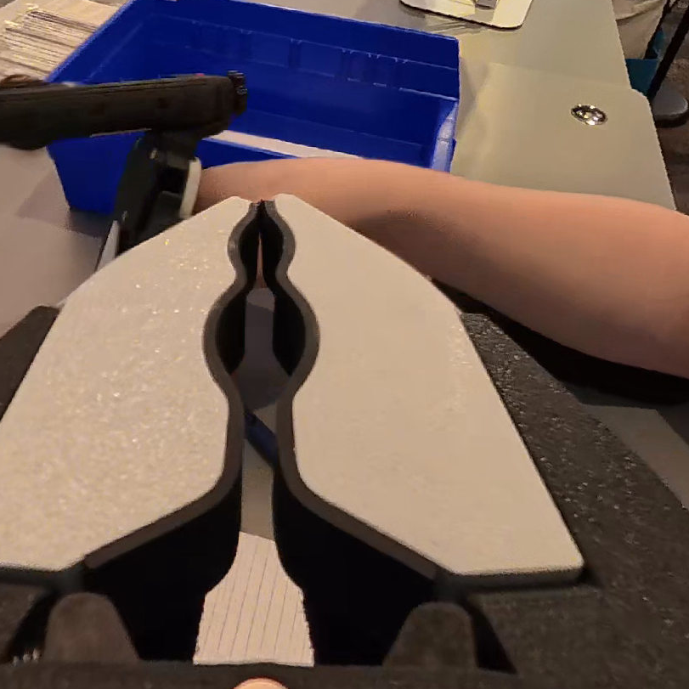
Q1. Find the distance between point <469, 392> and the camera. Roughly is fine.
A1. ~9 cm

Q2. Is point <415, 313> further away from the camera than point <606, 104>? Answer yes or no.
A2. no

Q3. What's nearer the camera in this picture, point <454, 338> or point <258, 308>?
A3. point <454, 338>

Q4. So how far away from us is point <550, 273> in this picture? Roughly is fine.
A4. ~41 cm

Q5. Could you tell me how far apart point <32, 200> and point <606, 104> really are? Roughly is fine.
A5. ~57 cm

Q6. What depth would a depth sensor at the camera report for point <32, 200>? Roughly is fine.
A6. ~51 cm

Q7. Determine the distance from point <550, 273> to point <415, 313>. Roughly is fine.
A7. ~33 cm

Q8. need distance point <469, 392> to point <454, 338>
Roughly is fine.
A8. ~1 cm

